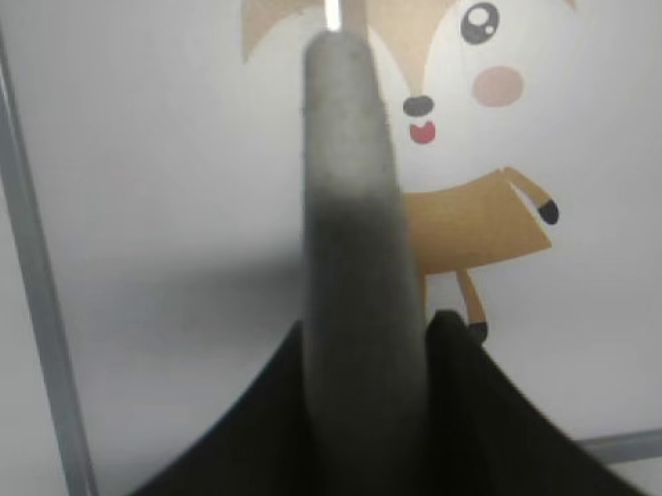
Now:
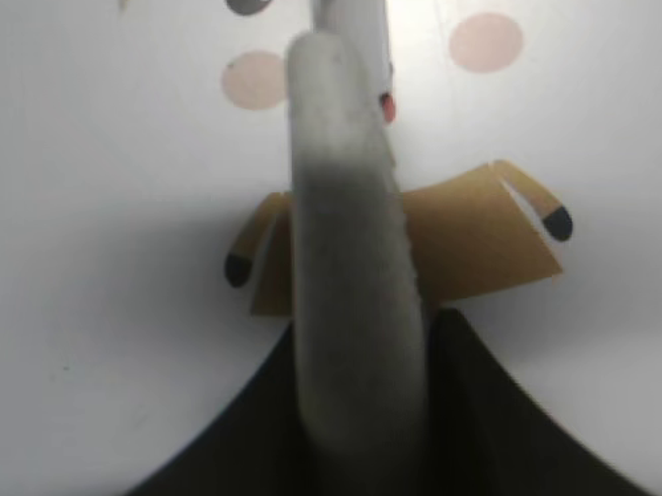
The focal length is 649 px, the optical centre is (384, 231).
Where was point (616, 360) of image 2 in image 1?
[589, 311]
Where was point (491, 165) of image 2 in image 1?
[502, 170]
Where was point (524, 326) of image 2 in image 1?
[524, 288]
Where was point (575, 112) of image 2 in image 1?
[558, 134]
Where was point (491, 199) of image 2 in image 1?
[501, 195]
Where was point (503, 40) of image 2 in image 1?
[509, 85]
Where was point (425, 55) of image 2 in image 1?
[455, 94]
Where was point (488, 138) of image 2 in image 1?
[499, 152]
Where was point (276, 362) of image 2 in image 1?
on the gripper
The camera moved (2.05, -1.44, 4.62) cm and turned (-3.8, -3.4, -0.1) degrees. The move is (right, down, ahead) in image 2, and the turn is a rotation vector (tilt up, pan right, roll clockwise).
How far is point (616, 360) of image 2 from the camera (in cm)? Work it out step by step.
Same point in image 1: (589, 311)
Lens distortion: small
With the camera's turn undone = (589, 311) rotated by (3.8, 3.4, 0.1) degrees = (631, 269)
Shift in y = 269 - 360 = -91 px
Pixels from centre = 269 - 231 = 38 px
Depth = (focal length * move down - pixels from centre * move ahead) / shift = (649 * (-1.44) - 38 * 4.62) / (-91) = (-934.56 - 175.56) / (-91) = -1110.12 / (-91) = 12.2 cm
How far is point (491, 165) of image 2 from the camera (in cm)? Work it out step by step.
Same point in image 1: (502, 170)
Lens distortion: small
With the camera's turn undone = (502, 170) rotated by (3.8, 3.4, 0.1) degrees = (544, 125)
Shift in x = 544 - 491 = 53 px
Pixels from centre = 544 - 384 = 160 px
Depth = (focal length * move right - pixels from centre * move ahead) / shift = (649 * 2.05 - 160 * 4.62) / 53 = (1330.45 - 739.2) / 53 = 591.25 / 53 = 11.2 cm
